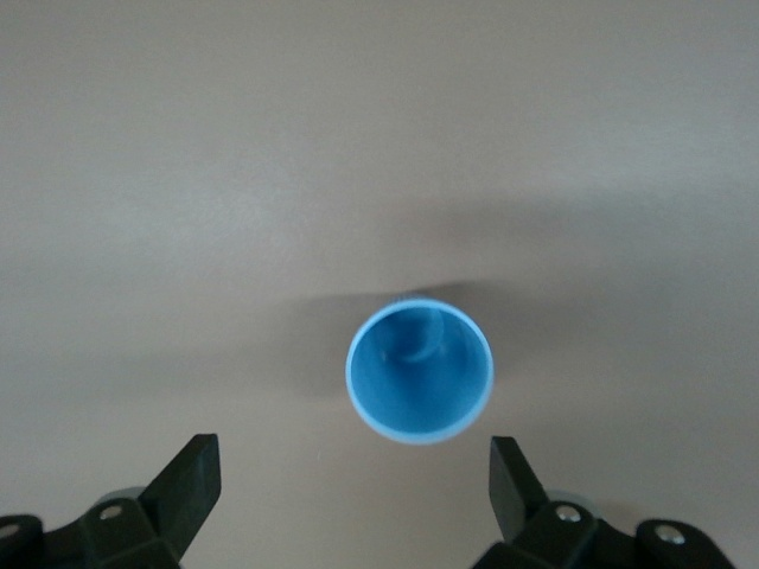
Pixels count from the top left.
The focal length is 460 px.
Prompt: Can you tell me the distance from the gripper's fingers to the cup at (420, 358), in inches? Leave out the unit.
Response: 7.8

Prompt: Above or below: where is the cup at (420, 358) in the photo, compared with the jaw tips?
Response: above

